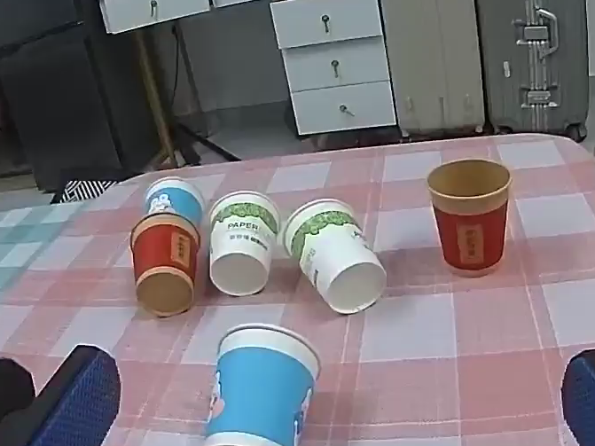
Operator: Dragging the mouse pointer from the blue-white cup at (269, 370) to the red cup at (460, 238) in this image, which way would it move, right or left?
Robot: right
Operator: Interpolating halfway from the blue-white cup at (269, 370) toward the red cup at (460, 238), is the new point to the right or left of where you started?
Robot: right
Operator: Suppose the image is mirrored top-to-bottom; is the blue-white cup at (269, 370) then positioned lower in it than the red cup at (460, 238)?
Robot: no
